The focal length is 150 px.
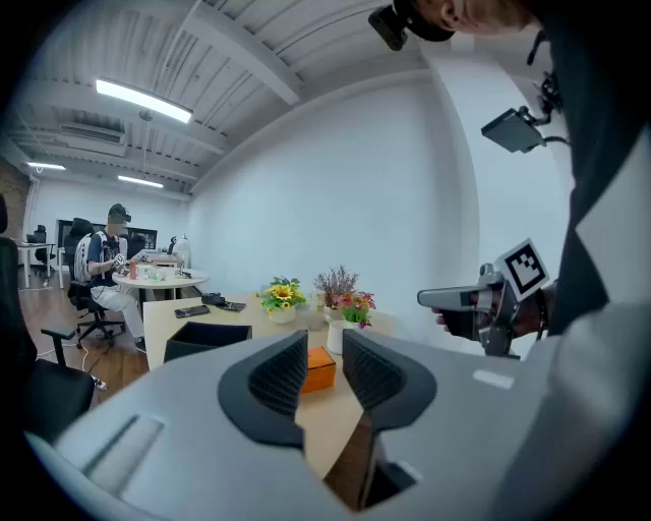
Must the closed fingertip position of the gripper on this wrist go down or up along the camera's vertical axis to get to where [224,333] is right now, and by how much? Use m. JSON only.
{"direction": "down", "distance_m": 0.176}

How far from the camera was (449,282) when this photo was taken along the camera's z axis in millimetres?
749

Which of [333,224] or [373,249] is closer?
[373,249]

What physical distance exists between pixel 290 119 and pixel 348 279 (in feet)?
6.515

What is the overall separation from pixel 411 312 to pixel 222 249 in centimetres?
255.1

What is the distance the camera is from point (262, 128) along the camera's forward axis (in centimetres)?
158.4

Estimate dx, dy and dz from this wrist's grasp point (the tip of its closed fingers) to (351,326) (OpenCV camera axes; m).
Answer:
(0.082, 0.186, 0.397)

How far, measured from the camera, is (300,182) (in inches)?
53.36

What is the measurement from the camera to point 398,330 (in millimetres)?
879

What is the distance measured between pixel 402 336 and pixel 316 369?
0.797 m

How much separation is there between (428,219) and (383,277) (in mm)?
462

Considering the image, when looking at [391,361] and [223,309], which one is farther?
[223,309]

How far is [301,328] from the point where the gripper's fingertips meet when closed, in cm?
60.0

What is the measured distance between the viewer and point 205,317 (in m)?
0.564

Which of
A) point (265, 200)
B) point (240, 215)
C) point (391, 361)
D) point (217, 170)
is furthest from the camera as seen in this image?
point (217, 170)

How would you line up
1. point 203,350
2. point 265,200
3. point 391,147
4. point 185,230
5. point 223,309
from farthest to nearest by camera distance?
1. point 185,230
2. point 265,200
3. point 391,147
4. point 223,309
5. point 203,350

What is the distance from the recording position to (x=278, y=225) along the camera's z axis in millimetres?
1493

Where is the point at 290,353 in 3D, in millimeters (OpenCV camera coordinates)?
(-23, 62, 89)

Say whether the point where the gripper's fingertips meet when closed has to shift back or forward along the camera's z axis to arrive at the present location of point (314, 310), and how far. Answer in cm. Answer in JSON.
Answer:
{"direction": "forward", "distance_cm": 51.8}

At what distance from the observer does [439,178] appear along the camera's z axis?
777mm

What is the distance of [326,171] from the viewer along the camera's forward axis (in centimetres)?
121.6

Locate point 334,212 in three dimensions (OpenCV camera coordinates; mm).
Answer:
(67, -358, 1170)

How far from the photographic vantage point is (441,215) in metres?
0.782

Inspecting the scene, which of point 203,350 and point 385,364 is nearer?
point 385,364

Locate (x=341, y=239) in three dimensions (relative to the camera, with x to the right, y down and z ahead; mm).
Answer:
(117, -136, 1131)

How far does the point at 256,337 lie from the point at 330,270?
749 mm

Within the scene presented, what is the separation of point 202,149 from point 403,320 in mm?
4245
